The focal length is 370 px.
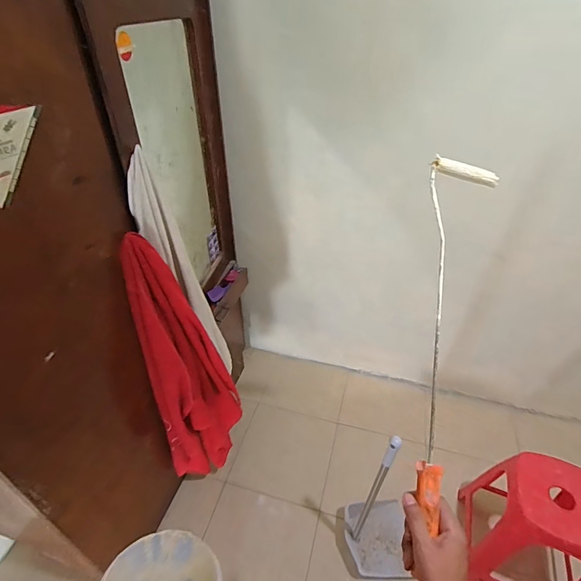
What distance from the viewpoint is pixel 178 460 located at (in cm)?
132.3

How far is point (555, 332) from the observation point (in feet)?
5.218

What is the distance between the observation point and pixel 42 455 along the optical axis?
0.823 meters

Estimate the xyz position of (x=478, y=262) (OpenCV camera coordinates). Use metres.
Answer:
(0.766, -0.115, 1.504)

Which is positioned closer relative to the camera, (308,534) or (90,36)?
(90,36)

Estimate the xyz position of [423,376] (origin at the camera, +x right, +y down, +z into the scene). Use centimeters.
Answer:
(63.8, 41.2, 177.2)

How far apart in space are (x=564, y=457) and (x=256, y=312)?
1.542 m

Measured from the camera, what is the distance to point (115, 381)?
3.200 ft

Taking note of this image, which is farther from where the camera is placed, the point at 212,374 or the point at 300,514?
the point at 300,514

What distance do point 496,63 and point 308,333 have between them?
4.448ft

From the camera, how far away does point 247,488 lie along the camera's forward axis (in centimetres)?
157.7

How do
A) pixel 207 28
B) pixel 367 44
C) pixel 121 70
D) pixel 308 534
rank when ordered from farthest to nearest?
pixel 308 534
pixel 367 44
pixel 207 28
pixel 121 70

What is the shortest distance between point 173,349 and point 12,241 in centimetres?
48.4

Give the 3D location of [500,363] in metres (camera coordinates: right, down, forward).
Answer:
(0.984, 0.340, 1.731)

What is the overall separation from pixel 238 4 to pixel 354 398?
5.405 ft

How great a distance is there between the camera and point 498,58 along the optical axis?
116.3cm

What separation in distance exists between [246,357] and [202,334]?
977mm

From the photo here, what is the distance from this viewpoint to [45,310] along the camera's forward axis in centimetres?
73.6

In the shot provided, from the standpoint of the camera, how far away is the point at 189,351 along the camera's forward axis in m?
1.059

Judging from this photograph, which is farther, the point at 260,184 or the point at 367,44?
the point at 260,184

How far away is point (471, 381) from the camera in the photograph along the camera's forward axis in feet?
5.947

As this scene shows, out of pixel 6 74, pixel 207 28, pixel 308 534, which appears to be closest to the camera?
pixel 6 74

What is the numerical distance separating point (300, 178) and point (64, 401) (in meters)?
1.108
